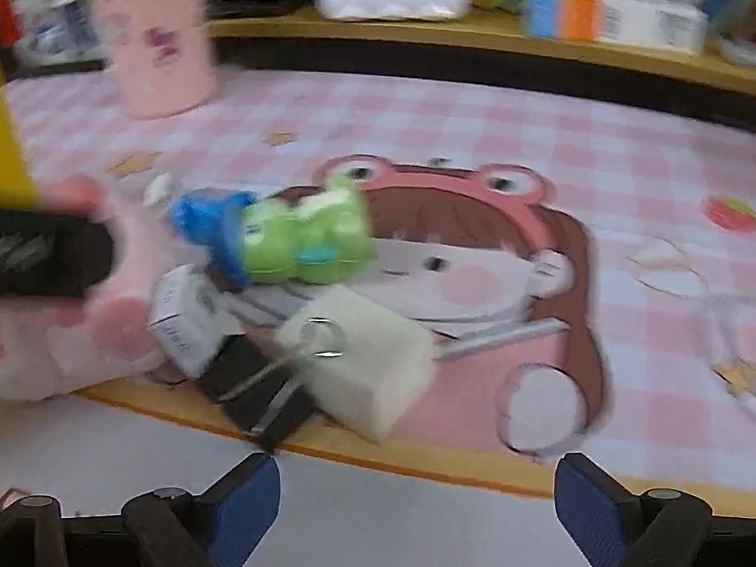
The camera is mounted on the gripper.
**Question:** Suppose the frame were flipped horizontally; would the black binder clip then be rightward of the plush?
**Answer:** no

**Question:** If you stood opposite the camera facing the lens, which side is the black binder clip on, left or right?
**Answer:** right

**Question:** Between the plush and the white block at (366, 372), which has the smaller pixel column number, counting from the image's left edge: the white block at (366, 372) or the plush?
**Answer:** the plush

